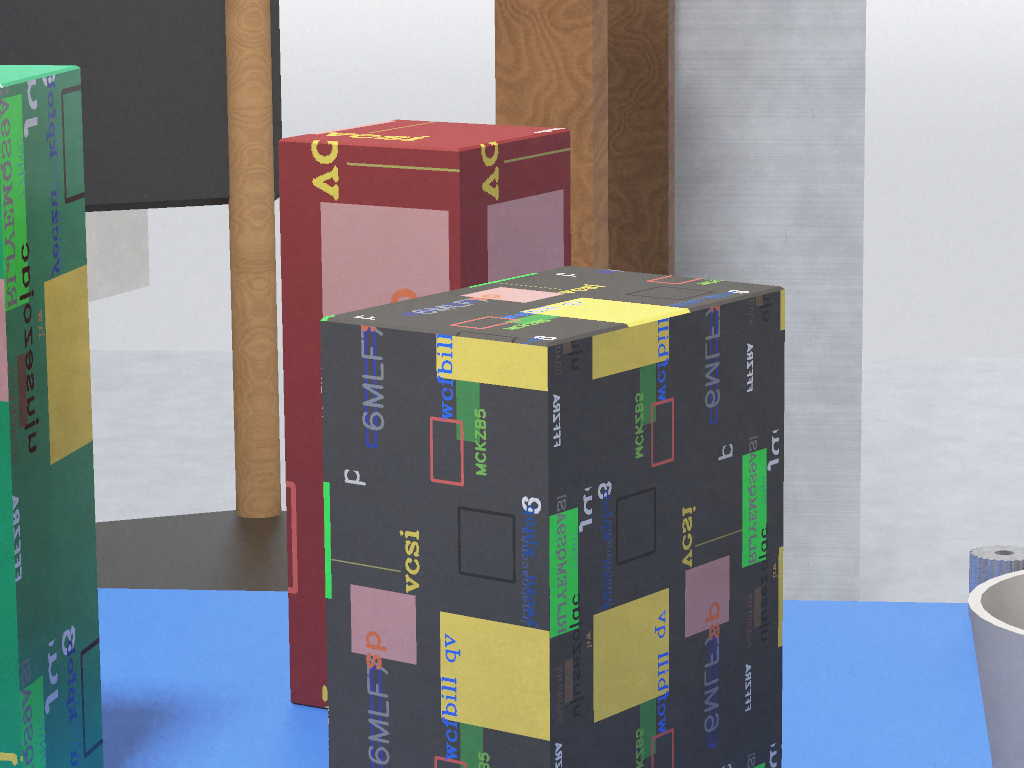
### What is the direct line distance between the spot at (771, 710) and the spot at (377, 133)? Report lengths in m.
0.248 m.

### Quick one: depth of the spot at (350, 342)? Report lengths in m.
0.743 m.

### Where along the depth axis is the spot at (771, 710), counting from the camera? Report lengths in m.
0.804 m.

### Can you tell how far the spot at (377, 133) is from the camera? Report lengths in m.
0.962 m.

